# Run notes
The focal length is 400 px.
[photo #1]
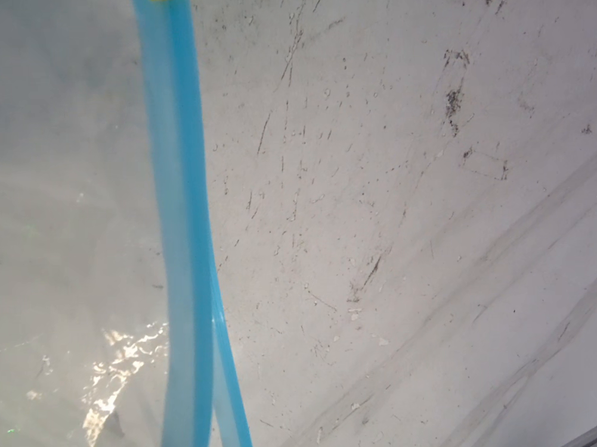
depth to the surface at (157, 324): 19.5 centimeters
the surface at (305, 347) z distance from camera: 25.8 centimeters
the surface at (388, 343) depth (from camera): 30.3 centimeters
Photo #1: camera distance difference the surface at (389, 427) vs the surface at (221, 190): 11.3 centimeters
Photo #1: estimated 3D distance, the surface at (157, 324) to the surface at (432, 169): 20.3 centimeters
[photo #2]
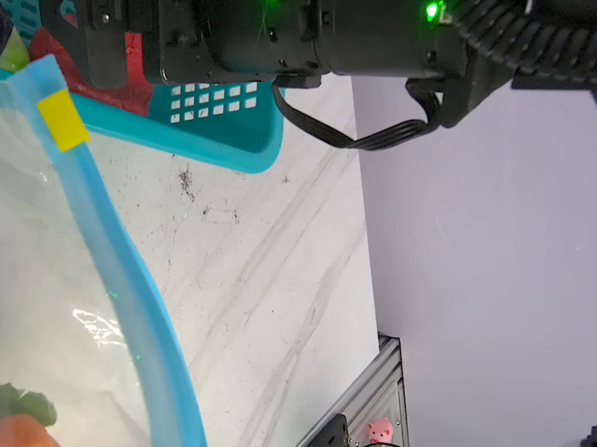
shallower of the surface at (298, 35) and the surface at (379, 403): The surface at (298, 35)
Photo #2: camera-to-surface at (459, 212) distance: 67.1 centimeters
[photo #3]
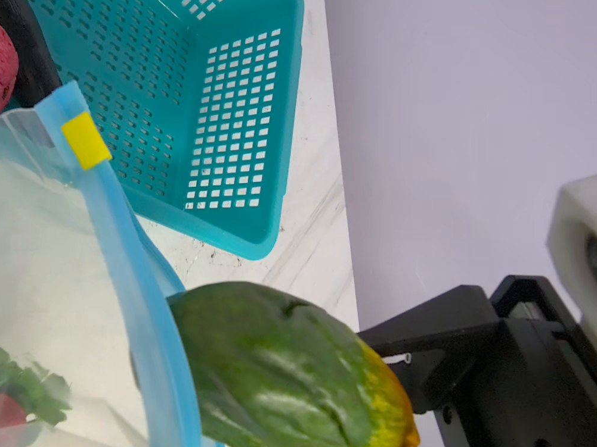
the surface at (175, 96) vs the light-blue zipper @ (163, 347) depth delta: 31.7 centimeters
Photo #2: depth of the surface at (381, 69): 16.1 centimeters
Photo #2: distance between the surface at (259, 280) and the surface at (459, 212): 35.5 centimeters
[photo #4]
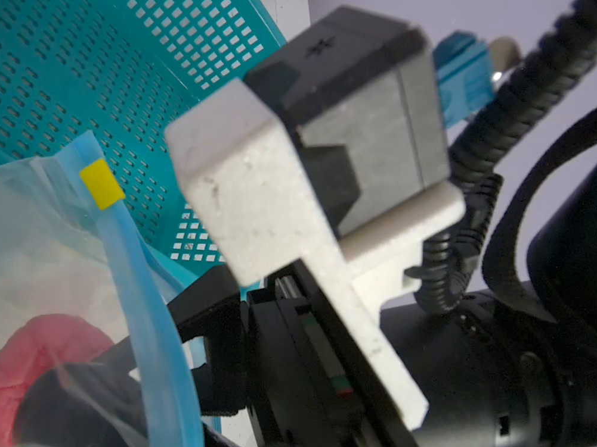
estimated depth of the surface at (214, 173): 6.8 centimeters
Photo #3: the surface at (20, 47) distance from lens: 23.8 centimeters
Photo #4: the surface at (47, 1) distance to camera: 30.6 centimeters
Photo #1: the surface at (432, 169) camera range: 29.9 centimeters
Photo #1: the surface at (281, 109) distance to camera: 22.3 centimeters
